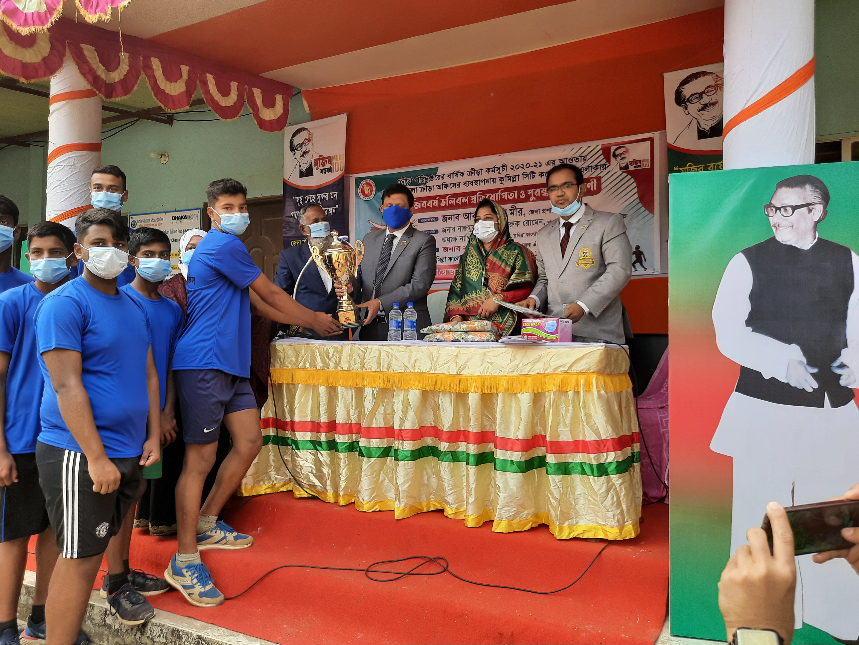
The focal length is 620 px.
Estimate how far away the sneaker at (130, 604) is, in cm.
242.0
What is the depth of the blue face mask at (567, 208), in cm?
288.0
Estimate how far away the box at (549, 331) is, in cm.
266.0
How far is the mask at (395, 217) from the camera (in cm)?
327.0
